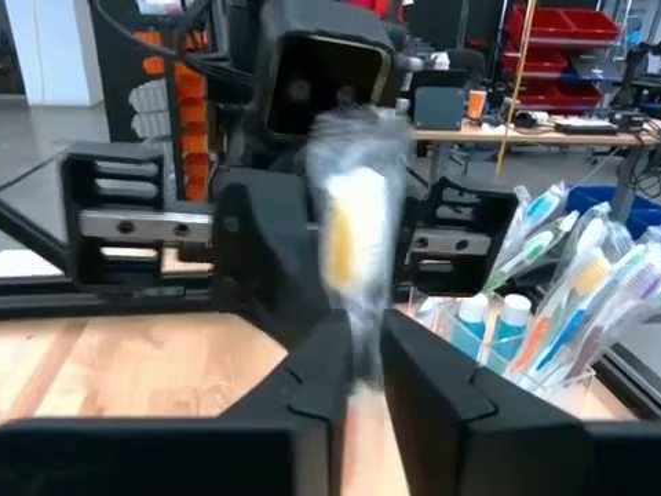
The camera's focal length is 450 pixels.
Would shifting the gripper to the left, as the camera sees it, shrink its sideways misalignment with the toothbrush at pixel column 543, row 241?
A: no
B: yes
A
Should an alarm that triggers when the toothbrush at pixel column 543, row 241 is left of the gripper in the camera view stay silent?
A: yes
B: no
A
